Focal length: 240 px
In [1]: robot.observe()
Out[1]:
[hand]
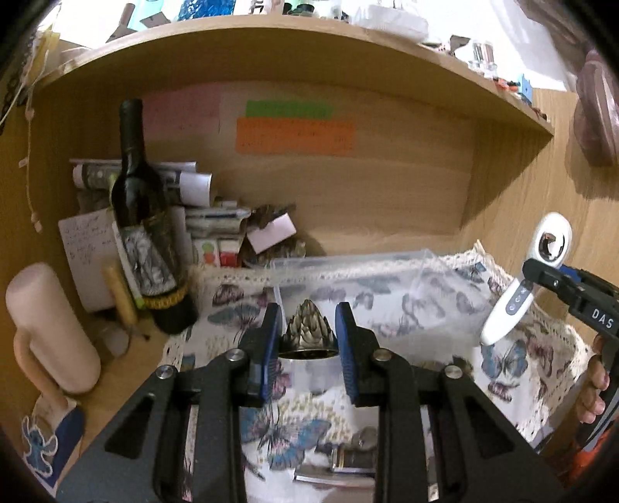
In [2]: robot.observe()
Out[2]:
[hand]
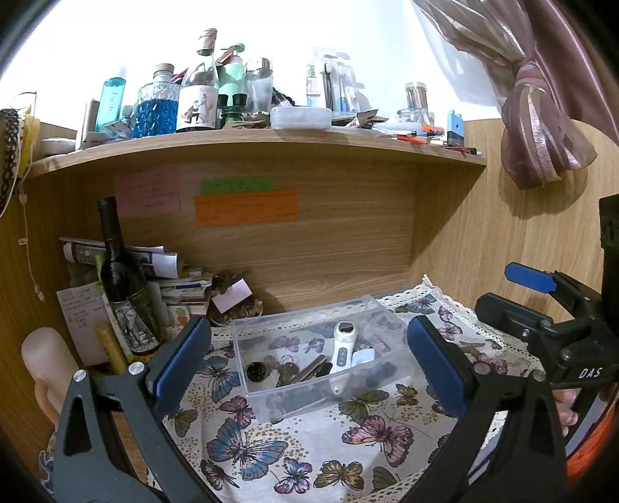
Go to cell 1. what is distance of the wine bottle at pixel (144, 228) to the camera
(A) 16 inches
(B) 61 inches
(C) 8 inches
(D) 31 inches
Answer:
C
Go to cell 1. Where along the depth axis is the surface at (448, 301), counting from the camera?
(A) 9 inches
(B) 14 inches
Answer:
B
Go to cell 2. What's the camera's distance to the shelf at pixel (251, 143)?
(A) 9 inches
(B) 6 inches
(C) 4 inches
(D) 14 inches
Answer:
A
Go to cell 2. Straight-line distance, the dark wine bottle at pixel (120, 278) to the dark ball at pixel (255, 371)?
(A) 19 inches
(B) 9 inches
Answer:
B
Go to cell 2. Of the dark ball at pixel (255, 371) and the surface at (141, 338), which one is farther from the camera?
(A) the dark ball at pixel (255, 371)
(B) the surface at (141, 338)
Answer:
A
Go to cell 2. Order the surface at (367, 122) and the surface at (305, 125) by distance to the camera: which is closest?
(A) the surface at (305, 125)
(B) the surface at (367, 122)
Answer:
A
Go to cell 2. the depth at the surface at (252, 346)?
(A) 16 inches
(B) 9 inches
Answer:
A
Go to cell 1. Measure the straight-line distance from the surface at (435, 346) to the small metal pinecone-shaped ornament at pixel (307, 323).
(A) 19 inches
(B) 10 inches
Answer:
B
